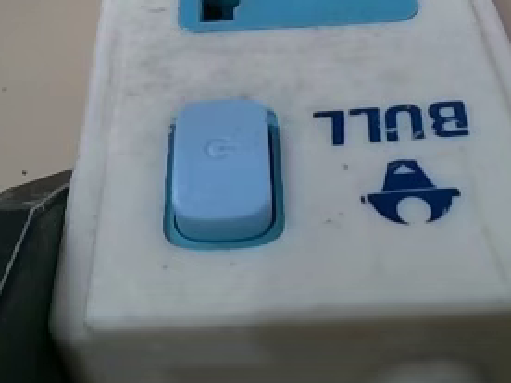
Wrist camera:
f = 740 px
- If one were laid flat on top of the other, which could completely hide the other from above, the power strip or the blue switch?
- The power strip.
- To fill a windowsill from end to end, which would you need a smaller number of, the power strip or the blue switch?
- The power strip.
- Suppose a detector swapped the horizontal pixel positions of the power strip and the blue switch, with x growing rightward. Would the x-value it gives the power strip be too small or too large?
- Too small.
- If the arm on the image's left takes whichever of the two is further left, which does it take, the blue switch or the power strip?
- The blue switch.
